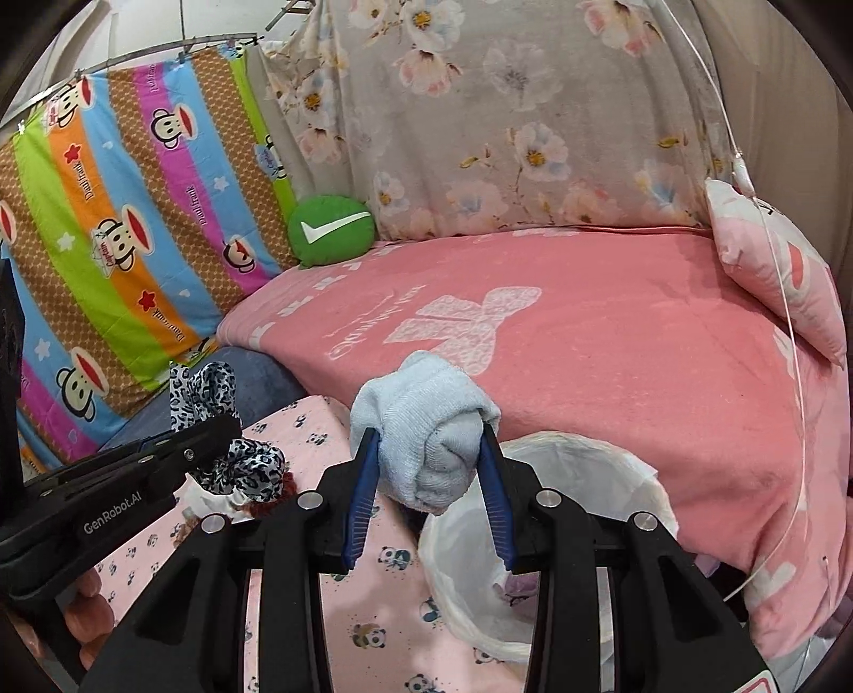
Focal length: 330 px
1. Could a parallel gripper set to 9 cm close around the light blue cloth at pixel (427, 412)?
Yes
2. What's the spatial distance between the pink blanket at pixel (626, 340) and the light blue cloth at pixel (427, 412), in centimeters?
41.3 cm
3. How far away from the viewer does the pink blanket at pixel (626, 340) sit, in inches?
16.0 in
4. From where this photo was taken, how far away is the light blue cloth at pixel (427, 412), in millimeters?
106 mm
